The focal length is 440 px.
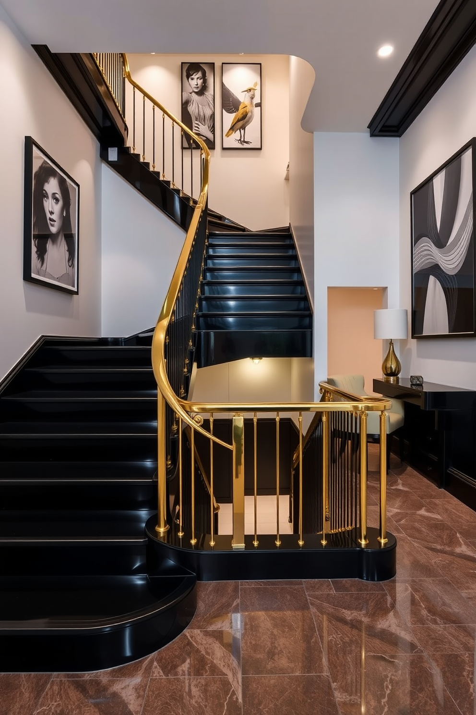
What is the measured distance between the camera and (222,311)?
5395 millimetres

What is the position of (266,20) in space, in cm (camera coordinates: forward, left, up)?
(346, -22, 263)

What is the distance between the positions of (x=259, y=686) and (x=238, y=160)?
837cm

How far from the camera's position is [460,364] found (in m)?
3.92

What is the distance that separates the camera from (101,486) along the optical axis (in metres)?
2.77

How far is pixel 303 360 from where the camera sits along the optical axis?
614 centimetres

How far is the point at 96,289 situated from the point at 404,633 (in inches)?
202

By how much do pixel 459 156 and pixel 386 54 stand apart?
1118 mm

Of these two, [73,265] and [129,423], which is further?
[73,265]

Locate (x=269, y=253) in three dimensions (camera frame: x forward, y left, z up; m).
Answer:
(6.66, -0.48, 1.56)

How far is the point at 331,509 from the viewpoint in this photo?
340 cm

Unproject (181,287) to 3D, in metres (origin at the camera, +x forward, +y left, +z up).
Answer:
(3.47, 0.44, 0.55)

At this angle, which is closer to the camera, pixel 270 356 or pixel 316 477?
pixel 316 477

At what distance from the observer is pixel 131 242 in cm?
618

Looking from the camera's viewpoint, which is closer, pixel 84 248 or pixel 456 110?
pixel 456 110

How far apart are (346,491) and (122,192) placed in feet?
16.7

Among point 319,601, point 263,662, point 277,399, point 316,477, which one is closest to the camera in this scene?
point 263,662

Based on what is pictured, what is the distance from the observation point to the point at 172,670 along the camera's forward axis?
6.12 feet

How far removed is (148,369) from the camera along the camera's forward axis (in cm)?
389

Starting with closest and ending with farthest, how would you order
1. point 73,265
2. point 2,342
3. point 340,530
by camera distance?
1. point 340,530
2. point 2,342
3. point 73,265

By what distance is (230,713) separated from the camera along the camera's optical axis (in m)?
1.64

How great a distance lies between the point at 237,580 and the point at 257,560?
16 centimetres

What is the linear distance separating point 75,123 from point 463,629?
5735 millimetres
